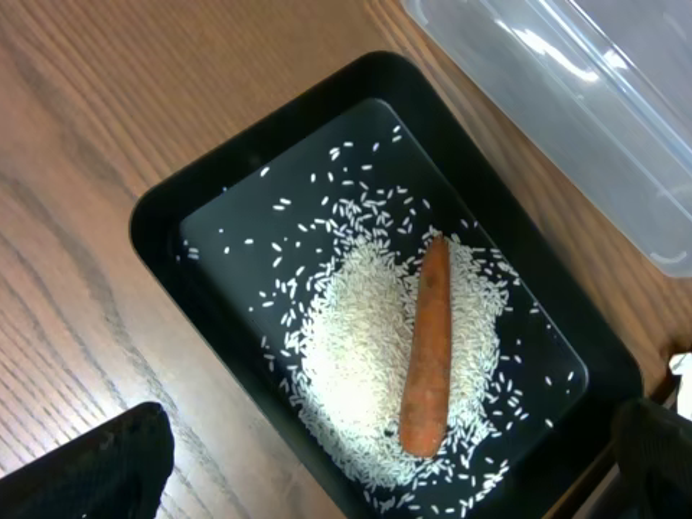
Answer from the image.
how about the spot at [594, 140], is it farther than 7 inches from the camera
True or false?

true

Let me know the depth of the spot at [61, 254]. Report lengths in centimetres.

27.3 centimetres

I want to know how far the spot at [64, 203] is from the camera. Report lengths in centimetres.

27.7 centimetres

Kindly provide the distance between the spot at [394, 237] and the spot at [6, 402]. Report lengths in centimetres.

23.0 centimetres

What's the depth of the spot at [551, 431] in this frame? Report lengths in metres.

0.297 metres

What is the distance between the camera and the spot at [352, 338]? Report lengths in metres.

0.285 metres

